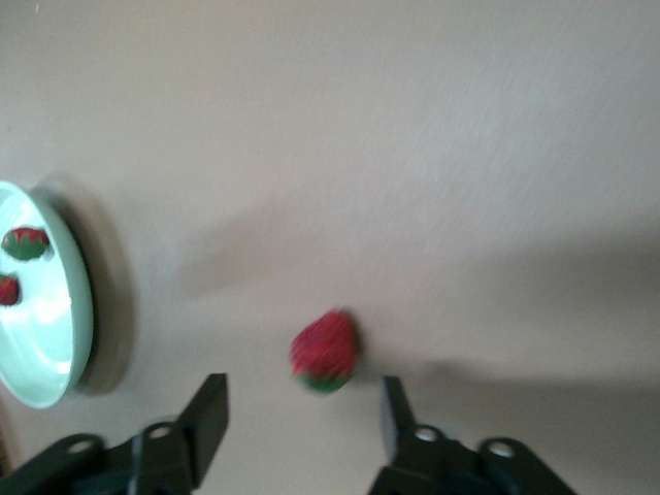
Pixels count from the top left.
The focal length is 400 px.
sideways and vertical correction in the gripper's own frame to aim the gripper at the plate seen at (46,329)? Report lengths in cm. left: 23.9 and down: 3.2
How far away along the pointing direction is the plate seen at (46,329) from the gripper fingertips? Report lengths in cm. 18.4
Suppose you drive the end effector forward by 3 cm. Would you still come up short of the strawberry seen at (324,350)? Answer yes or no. no
